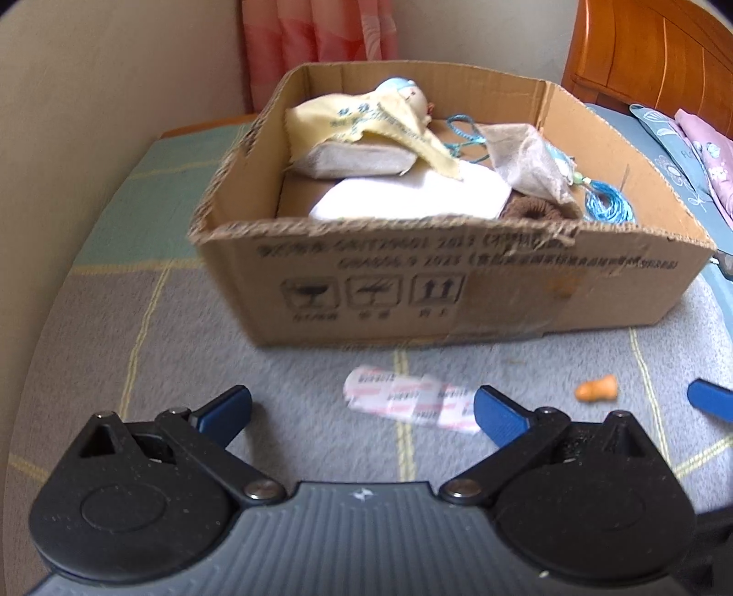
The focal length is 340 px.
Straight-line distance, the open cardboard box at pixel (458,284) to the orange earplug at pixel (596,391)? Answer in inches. Close to 4 in.
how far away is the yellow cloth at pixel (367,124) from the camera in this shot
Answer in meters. The yellow cloth at pixel (367,124) sits about 0.19 m away.
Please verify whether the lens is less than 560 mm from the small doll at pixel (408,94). Yep
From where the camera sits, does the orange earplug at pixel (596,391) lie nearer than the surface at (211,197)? Nope
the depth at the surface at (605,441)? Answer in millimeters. I'd estimate 68 mm.
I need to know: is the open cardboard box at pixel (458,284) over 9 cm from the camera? Yep
